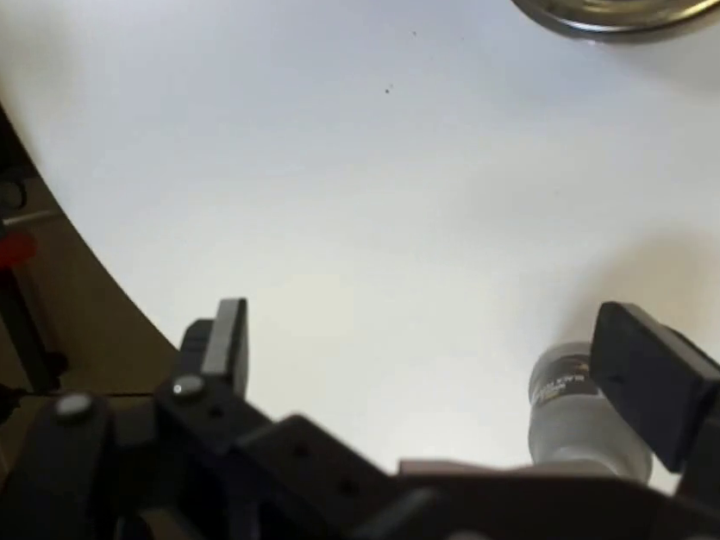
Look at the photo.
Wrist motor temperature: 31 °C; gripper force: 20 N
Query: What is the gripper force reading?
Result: 20 N
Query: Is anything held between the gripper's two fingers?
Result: No, there is only bare white tabletop showing between the fingertips.
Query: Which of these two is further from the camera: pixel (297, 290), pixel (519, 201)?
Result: pixel (297, 290)
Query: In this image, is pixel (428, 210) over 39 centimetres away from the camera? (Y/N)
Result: N
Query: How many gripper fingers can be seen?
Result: Two gripper fingers can be seen.
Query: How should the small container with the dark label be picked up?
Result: Gently, around its sides
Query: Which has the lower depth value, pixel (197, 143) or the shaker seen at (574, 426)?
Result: the shaker seen at (574, 426)
